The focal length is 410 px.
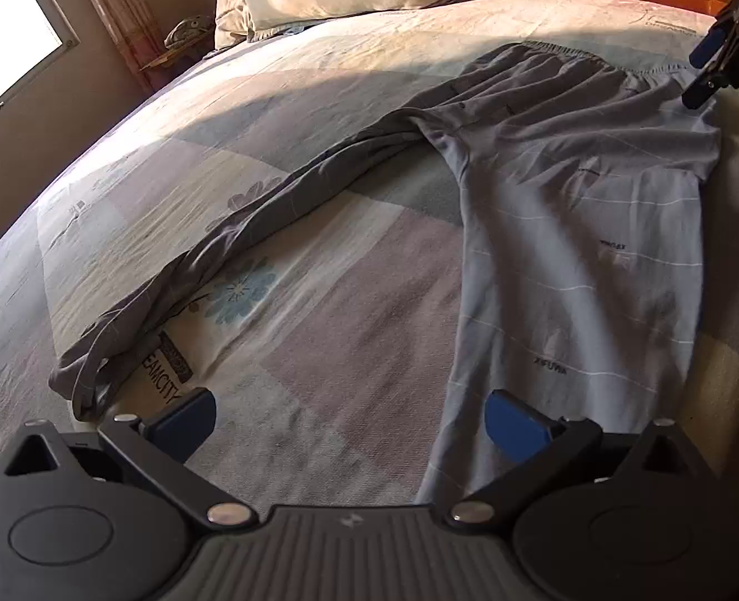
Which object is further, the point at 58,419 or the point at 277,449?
the point at 58,419

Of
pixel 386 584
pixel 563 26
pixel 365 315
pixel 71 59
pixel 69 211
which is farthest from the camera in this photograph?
pixel 71 59

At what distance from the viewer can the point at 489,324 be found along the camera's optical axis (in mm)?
236

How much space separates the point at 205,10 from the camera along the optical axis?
1.819 meters

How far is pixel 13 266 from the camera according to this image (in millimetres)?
676

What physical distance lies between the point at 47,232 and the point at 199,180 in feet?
1.628

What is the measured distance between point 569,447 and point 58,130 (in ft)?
8.411

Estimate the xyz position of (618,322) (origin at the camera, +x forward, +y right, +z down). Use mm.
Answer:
(212, 146, 13)

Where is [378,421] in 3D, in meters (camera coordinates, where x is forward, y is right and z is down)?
(0.231, 0.006, 0.069)

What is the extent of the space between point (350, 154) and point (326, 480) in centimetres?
28.7

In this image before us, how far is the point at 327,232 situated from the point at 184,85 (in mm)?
1089

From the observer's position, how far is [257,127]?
55.6 centimetres

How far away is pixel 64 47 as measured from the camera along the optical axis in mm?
1518

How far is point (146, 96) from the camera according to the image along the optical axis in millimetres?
1920

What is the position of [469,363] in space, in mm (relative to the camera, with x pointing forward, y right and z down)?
(225, 56, 35)

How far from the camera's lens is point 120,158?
2.557 feet

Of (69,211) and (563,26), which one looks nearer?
(563,26)

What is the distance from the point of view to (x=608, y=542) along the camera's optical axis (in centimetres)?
4.8

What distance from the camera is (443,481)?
192 millimetres

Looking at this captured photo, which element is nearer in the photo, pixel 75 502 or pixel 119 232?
pixel 75 502

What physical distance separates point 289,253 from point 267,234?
3.9 centimetres

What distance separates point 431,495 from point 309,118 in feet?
1.574

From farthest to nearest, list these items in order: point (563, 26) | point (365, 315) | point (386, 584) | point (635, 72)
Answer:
point (563, 26), point (635, 72), point (365, 315), point (386, 584)
